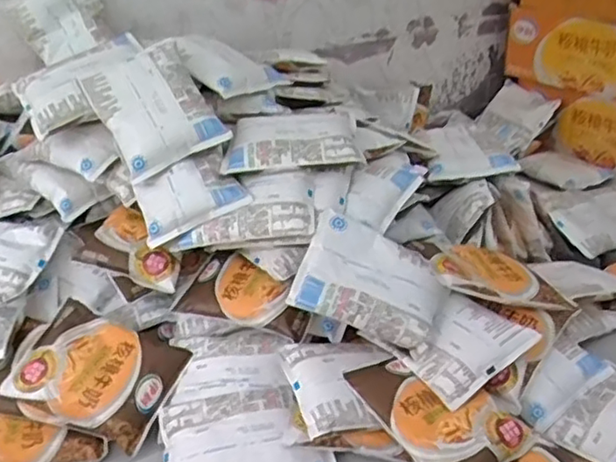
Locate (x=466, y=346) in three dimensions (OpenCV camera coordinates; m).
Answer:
(0.126, 0.092, 0.512)

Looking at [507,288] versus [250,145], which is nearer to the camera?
[507,288]

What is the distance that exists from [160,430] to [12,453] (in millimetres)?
112

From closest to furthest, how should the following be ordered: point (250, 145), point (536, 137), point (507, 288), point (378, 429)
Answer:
point (378, 429)
point (507, 288)
point (250, 145)
point (536, 137)

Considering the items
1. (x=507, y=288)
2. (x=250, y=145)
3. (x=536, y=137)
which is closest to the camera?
(x=507, y=288)

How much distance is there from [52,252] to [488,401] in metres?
0.414

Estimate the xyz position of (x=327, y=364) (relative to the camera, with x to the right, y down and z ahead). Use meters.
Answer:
(0.016, 0.106, 0.520)

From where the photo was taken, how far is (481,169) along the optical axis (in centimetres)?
67.4

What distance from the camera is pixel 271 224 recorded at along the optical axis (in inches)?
22.06

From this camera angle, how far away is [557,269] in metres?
0.660

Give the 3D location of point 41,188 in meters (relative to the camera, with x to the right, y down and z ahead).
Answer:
(-0.264, -0.042, 0.654)

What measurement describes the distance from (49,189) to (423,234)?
1.211 feet

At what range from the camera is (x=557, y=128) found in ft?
3.243

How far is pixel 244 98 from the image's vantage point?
2.161ft

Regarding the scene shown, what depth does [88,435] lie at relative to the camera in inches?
21.13

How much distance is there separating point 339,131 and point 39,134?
0.275 m

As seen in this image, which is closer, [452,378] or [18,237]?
[452,378]

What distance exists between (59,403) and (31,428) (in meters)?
0.030

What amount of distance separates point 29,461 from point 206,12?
0.549m

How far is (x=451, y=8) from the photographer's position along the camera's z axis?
3.242ft

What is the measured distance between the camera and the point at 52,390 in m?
0.532

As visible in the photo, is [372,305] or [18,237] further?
[18,237]

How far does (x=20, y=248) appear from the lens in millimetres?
610
